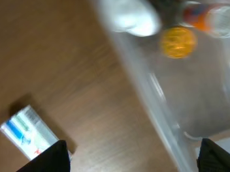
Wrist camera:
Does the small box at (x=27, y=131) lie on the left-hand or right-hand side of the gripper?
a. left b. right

a

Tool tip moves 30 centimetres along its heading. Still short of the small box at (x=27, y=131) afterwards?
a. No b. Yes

a

